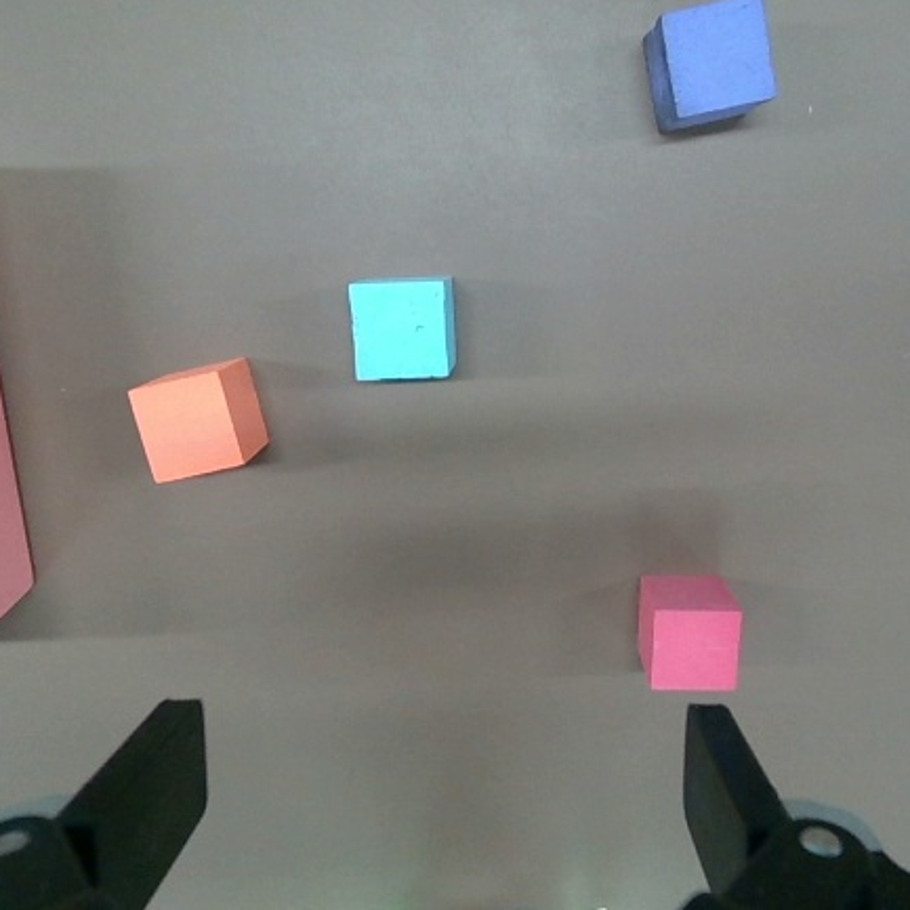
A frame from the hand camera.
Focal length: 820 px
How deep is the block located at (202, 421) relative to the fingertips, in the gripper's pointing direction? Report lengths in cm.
35 centimeters.
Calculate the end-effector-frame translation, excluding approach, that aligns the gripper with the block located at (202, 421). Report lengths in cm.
Left: 18 centimeters and up: 3 centimeters.
